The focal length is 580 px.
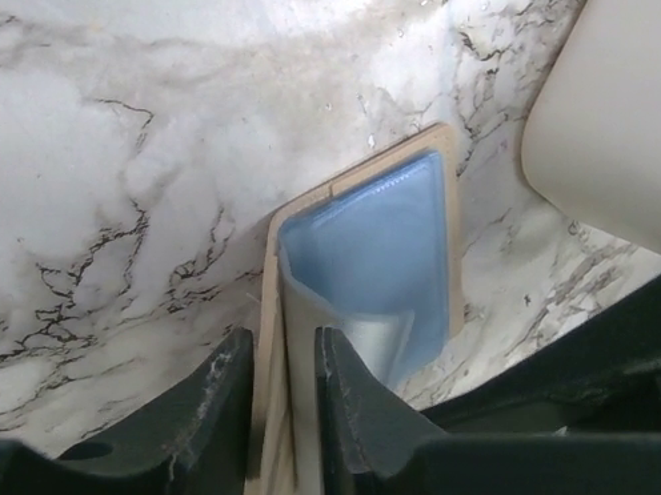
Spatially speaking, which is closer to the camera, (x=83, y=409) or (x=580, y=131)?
(x=83, y=409)

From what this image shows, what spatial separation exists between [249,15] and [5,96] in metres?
0.064

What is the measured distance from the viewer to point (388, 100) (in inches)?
7.73

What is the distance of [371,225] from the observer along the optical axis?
0.204 m

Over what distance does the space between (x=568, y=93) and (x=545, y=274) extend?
11.8 centimetres

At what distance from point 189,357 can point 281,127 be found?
0.078 meters

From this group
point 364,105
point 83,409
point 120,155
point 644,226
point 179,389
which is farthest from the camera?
point 644,226

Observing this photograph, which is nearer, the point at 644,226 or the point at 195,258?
the point at 195,258

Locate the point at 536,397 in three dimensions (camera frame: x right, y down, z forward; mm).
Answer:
(58, 42, 161)

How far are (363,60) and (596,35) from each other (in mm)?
111

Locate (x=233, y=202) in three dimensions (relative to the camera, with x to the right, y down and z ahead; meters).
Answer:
(-0.029, -0.013, 0.172)

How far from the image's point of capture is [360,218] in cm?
20.0

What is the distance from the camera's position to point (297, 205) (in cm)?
18.8

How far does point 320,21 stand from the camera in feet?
0.551

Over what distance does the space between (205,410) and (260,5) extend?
110mm

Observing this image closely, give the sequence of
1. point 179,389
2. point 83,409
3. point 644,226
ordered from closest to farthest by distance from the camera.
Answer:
point 179,389, point 83,409, point 644,226

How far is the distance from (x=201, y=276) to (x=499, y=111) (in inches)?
5.49

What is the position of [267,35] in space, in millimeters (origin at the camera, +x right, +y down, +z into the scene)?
(-17, -58, 158)

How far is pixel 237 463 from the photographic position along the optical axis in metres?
0.121

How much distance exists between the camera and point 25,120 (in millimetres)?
128

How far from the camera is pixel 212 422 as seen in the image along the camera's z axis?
9.0 centimetres

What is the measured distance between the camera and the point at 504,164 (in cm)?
25.4

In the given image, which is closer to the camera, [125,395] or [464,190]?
[125,395]
